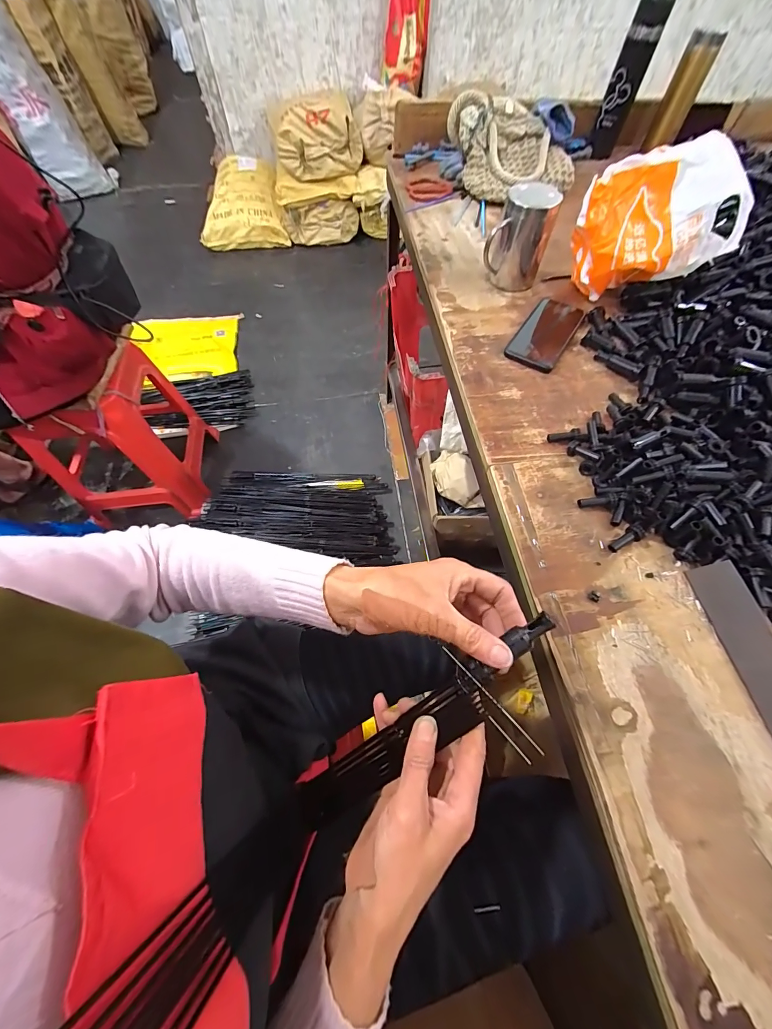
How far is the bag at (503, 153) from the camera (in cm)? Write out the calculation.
Edges: (462, 169), (574, 169)
Real size ≈ 23.2 cm
Size in the image = 574 − 462 = 112 px
Focal length ≈ 360 px
Depth = focal length × real size / size in the image = 360 × 23.2 / 112 = 74.6 cm
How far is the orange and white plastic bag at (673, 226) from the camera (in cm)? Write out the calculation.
Edges: (571, 244), (752, 188)
Real size ≈ 27.7 cm
Size in the image = √((752 − 571)² + (244 − 188)²) = 189 px
Depth = focal length × real size / size in the image = 360 × 27.7 / 189 = 52.8 cm
